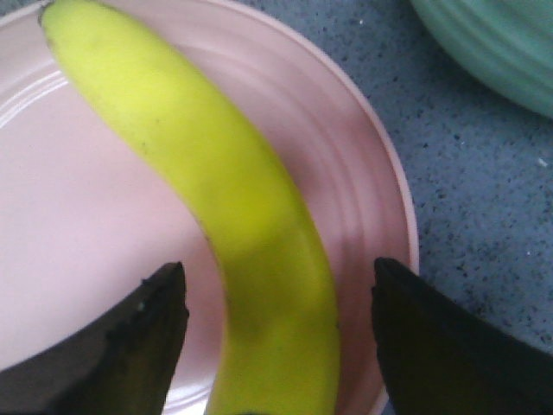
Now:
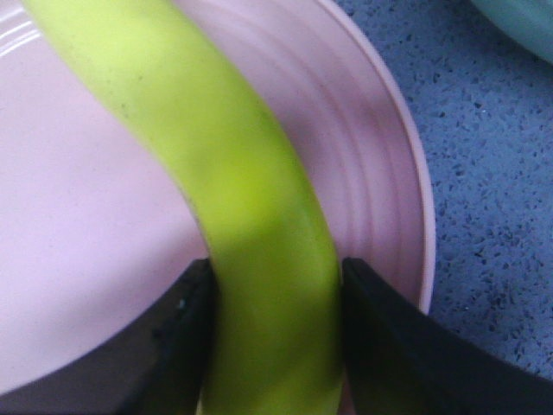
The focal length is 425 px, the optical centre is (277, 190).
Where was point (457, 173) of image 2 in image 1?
[440, 196]
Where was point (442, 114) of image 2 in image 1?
[426, 145]
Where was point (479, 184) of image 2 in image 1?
[460, 206]
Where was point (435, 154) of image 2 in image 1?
[419, 179]
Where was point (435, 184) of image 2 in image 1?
[420, 205]
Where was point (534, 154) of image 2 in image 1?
[508, 180]
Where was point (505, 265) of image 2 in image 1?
[485, 278]
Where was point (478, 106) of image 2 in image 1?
[457, 138]
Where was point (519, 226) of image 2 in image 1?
[496, 243]
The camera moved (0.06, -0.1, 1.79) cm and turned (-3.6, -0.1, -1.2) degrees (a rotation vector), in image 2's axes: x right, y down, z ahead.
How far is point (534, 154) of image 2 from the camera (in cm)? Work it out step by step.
In image 1: (508, 180)
Lens distortion: small
With the camera's turn undone = (508, 180) rotated by (3.6, 0.1, 1.2) degrees = (510, 158)
Parallax in x = 510 - 534 = -24 px
Pixels from centre = 510 - 277 = 233 px
Depth = (focal length · move right - pixels from centre · move ahead) / parallax = (425 · 0.06 - 233 · 1.79) / (-24) = (25.5 - 417.07) / (-24) = -391.57 / (-24) = 16.3 cm
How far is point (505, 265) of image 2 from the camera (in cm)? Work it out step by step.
In image 1: (485, 278)
Lens distortion: small
With the camera's turn undone = (485, 278) rotated by (3.6, 0.1, 1.2) degrees = (482, 255)
Parallax in x = 482 - 505 = -23 px
Pixels from centre = 482 - 277 = 205 px
Depth = (focal length · move right - pixels from centre · move ahead) / parallax = (425 · 0.06 - 205 · 1.79) / (-23) = (25.5 - 366.95) / (-23) = -341.45 / (-23) = 14.8 cm
